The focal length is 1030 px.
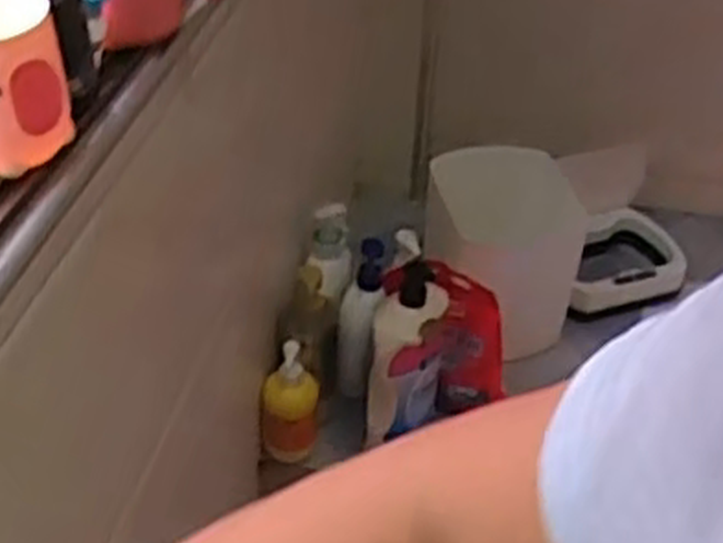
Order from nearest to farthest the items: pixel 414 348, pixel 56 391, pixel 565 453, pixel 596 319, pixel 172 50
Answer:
pixel 565 453 < pixel 172 50 < pixel 414 348 < pixel 56 391 < pixel 596 319

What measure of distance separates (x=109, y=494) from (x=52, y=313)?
30.9 cm

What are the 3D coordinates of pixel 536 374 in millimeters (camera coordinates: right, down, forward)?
(285, 168, 1673)

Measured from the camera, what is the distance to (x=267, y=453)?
1.461 metres

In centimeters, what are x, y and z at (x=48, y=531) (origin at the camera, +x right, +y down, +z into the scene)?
(-45.6, 38.0, 153.6)

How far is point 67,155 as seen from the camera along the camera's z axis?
73.4cm

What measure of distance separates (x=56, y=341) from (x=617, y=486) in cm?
128.5

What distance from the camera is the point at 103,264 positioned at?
1396 millimetres

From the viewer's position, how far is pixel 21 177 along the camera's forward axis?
2.282 ft

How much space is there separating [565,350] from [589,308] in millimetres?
90

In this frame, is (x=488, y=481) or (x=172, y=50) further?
(x=172, y=50)

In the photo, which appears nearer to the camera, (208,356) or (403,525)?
(403,525)

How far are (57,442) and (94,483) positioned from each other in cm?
9.0

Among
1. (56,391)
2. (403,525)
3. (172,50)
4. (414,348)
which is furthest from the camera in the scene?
(56,391)

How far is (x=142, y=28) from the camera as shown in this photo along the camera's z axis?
0.860m

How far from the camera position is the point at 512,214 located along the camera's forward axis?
174.5 cm

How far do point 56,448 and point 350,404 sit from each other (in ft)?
1.395

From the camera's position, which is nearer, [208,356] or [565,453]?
[565,453]

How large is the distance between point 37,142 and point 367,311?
0.884 metres

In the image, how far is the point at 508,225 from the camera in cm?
175.3

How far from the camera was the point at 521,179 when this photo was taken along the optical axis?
1.713 metres

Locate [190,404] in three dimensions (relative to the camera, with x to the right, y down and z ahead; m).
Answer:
(-0.254, 0.198, 1.555)

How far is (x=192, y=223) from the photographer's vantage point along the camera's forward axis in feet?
4.666
